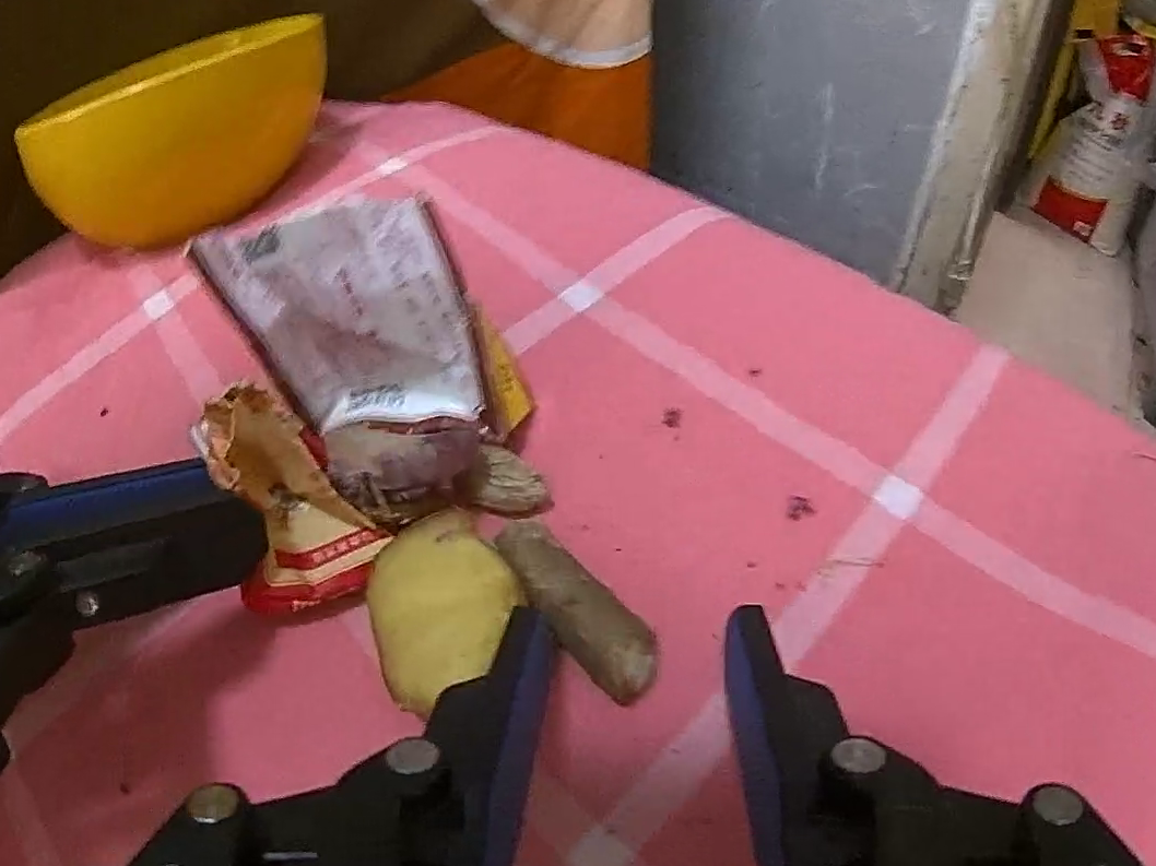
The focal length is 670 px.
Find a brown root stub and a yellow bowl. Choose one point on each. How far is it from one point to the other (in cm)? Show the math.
Brown root stub: pixel (597, 628), depth: about 11.8 cm
Yellow bowl: pixel (172, 145), depth: about 16.3 cm
Gap across the image: about 19.6 cm
Depth gap = 16.3 - 11.8 = 4.5 cm
Total distance = sqrt(gap across the image^2 + depth gap^2) = sqrt(19.6^2 + 4.5^2) = 20.1 cm
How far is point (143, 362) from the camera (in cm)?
16.5
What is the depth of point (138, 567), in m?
0.09
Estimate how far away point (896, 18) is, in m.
0.40
